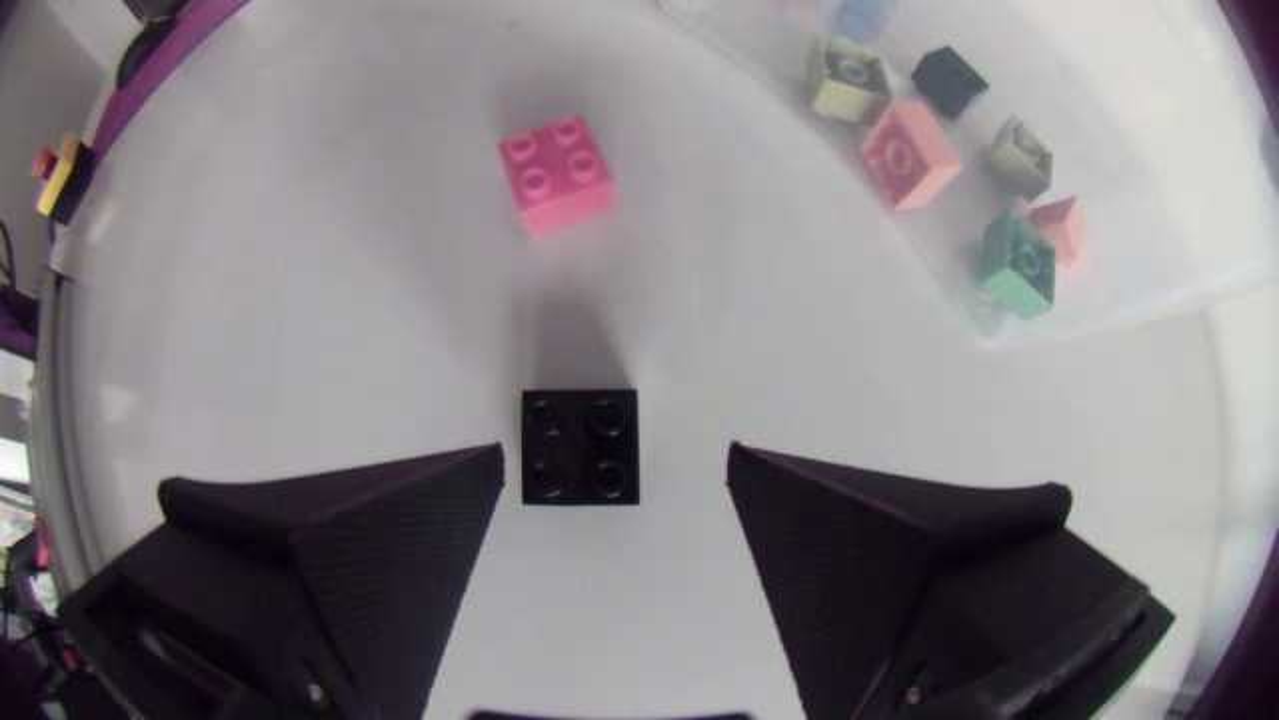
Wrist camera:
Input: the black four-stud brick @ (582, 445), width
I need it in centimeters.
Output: The black four-stud brick @ (582, 445): about 3.0 cm.
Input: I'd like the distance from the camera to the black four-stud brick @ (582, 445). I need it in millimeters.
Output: Roughly 116 mm.
